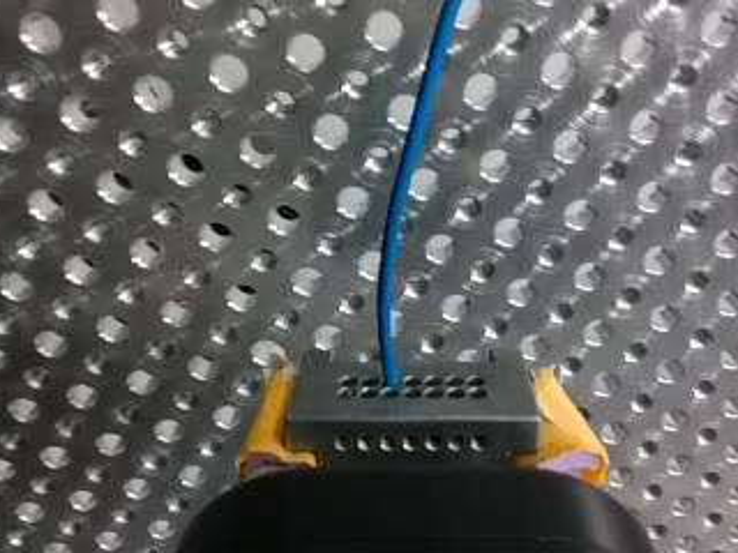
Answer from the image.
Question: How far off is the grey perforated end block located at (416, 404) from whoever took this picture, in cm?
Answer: Its depth is about 11.2 cm.

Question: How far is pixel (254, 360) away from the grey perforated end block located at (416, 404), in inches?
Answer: I get 4.4 in.

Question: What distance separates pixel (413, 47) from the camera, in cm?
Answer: It's 17.3 cm away.

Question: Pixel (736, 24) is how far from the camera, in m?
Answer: Roughly 0.170 m from the viewpoint.

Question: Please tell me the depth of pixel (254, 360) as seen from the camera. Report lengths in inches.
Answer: Depth: 8.5 in.

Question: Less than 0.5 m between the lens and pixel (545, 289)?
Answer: Yes

